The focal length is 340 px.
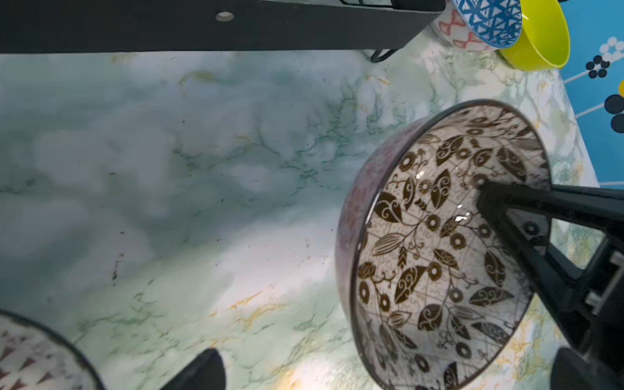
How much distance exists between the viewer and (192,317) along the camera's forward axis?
0.676 ft

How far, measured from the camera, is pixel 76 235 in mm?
193

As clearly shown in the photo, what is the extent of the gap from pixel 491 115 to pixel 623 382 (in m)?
0.103

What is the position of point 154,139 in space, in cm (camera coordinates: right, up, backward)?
(-8.5, 3.1, -21.2)

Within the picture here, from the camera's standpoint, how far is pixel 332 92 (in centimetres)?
26.6

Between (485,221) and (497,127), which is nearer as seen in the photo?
(497,127)

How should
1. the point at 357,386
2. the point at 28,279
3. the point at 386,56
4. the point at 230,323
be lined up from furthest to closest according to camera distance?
1. the point at 386,56
2. the point at 357,386
3. the point at 230,323
4. the point at 28,279

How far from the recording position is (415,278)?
0.594 feet

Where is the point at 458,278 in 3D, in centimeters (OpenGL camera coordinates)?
(8.3, -4.4, -18.1)

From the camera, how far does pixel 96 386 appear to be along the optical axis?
141 millimetres

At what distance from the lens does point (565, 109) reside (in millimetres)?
422

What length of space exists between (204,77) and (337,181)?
108 millimetres

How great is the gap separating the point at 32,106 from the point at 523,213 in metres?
0.248

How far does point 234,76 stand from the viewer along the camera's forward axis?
23.7 cm

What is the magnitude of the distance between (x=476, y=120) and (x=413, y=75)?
192 mm

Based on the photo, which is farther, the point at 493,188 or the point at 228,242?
the point at 228,242

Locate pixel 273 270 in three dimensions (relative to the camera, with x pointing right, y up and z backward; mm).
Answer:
(-21, -43, -227)

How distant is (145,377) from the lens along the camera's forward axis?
194mm

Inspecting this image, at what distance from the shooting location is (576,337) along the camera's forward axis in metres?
0.132

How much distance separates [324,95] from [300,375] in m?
0.181

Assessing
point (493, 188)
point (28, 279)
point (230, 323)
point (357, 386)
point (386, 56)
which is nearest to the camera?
point (493, 188)

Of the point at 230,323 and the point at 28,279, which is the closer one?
the point at 28,279

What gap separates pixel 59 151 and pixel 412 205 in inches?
6.99
